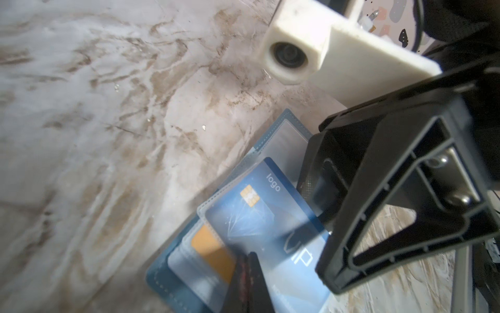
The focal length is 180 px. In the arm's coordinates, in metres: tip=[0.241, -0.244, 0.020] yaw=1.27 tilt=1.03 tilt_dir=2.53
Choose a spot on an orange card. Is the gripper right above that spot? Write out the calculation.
Orange card: at (213, 251)
Where the gripper would land: (238, 262)
Error right in the image ≈ -0.019 m
Error up in the image ≈ 0.005 m
Image right, in the arm's axes = (cos(yaw), sin(yaw)) = (cos(1.27), sin(1.27)) = (0.296, 0.955)
Image up, in the arm's axes = (-sin(yaw), cos(yaw)) = (-0.955, 0.296)
Move = error right × image right + error up × image up = -0.019 × (0.296, 0.955) + 0.005 × (-0.955, 0.296) = (-0.010, -0.017) m
Target = tip + move = (0.241, -0.244) + (-0.010, -0.017) = (0.231, -0.261) m
Length of the move = √((-0.010)² + (-0.017)²) = 0.01972 m
Lined up (within 0.02 m)? 0.01972 < 0.02, so yes
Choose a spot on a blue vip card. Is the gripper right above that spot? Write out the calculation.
Blue vip card: at (260, 217)
Where the gripper would land: (238, 262)
Error right in the image ≈ 0.004 m
Error up in the image ≈ 0.021 m
Image right, in the arm's axes = (cos(yaw), sin(yaw)) = (cos(1.27), sin(1.27)) = (0.296, 0.955)
Image up, in the arm's axes = (-sin(yaw), cos(yaw)) = (-0.955, 0.296)
Move = error right × image right + error up × image up = 0.004 × (0.296, 0.955) + 0.021 × (-0.955, 0.296) = (-0.019, 0.010) m
Target = tip + move = (0.241, -0.244) + (-0.019, 0.010) = (0.222, -0.234) m
Length of the move = √((-0.019)² + 0.010²) = 0.021 m
Lined up (within 0.02 m)? 0.021 ≥ 0.02, so no
